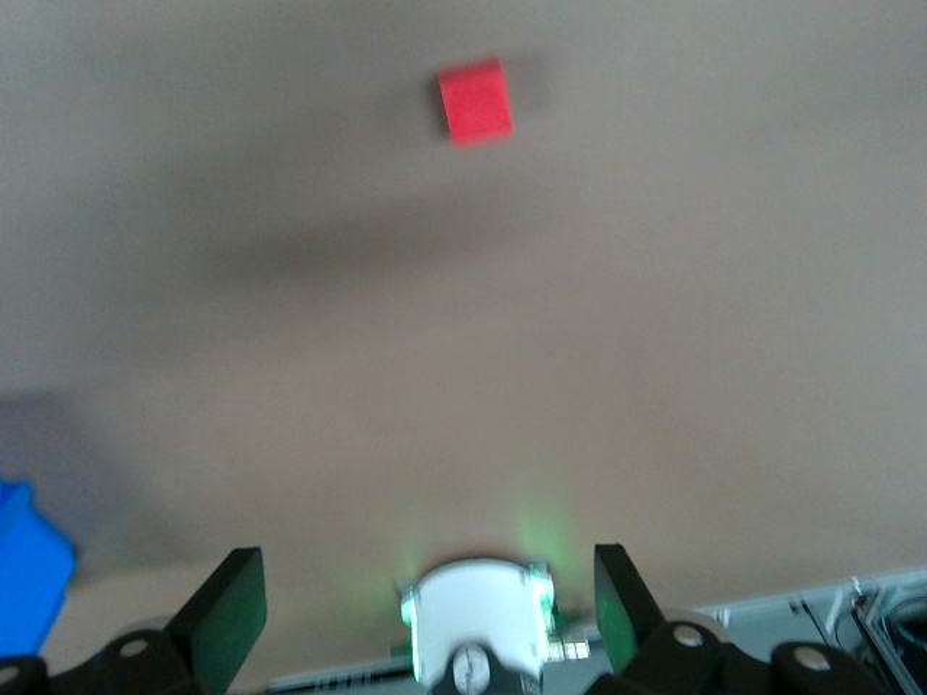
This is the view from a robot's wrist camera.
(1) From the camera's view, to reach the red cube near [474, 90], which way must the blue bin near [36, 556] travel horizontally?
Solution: right
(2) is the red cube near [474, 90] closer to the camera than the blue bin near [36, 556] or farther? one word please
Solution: closer
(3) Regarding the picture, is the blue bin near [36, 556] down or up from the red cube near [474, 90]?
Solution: down
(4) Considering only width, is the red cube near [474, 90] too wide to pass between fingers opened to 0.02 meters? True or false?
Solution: true
